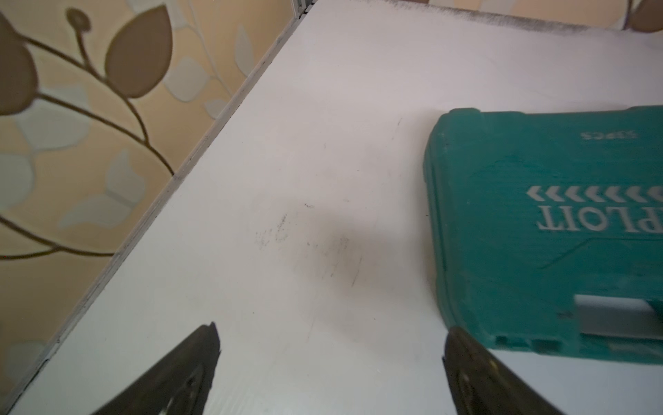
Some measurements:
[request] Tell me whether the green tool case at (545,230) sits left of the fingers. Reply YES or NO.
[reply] NO
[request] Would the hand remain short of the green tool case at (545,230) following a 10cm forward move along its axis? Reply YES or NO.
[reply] NO
